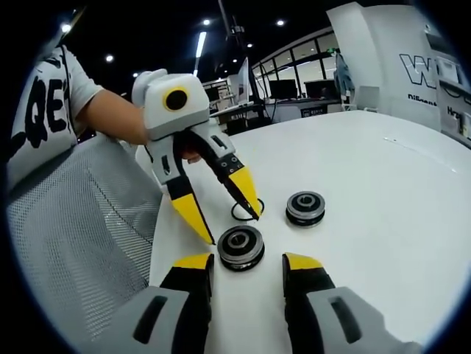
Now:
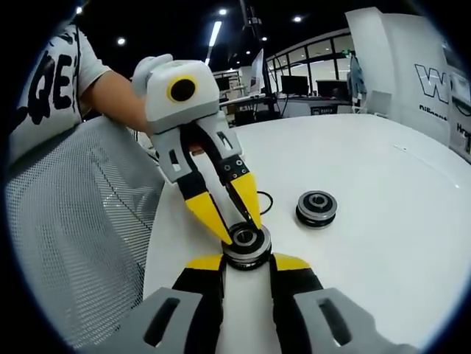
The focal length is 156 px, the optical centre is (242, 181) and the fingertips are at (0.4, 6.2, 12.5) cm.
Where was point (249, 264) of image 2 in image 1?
[245, 265]
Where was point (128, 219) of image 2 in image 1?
[130, 236]
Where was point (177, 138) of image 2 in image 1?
[170, 145]
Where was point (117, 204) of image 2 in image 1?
[118, 222]
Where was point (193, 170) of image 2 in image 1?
[181, 174]
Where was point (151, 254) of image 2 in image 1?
[153, 267]
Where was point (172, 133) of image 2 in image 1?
[167, 140]
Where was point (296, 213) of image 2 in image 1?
[286, 214]
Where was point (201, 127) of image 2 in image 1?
[195, 133]
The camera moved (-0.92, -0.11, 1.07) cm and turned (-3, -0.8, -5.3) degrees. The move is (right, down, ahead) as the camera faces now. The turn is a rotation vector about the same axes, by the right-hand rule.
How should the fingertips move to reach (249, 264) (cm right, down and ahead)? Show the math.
Same point in image 1: (245, 265)
Lens distortion: too large to triangulate
Depth by eye ≈ 11.1 cm
Right of the camera ≈ 0.6 cm
Down from the camera ≈ 6.6 cm
From the fingertips = (right, down, depth) − fingertips = (0.6, 6.6, 11.1) − (0.4, 6.2, 12.5) = (0.2, 0.4, -1.4) cm
Is that point where the fingertips would close? yes
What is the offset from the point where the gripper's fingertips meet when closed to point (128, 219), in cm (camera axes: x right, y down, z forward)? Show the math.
Same point in image 1: (130, 236)
Lens distortion: too large to triangulate
Depth by eye ≈ 16.6 cm
Right of the camera ≈ -15.4 cm
Down from the camera ≈ 5.2 cm
From the fingertips = (right, down, depth) − fingertips = (-15.4, 5.2, 16.6) − (0.4, 6.2, 12.5) = (-15.8, -1.0, 4.1) cm
Is that point where the fingertips would close? no
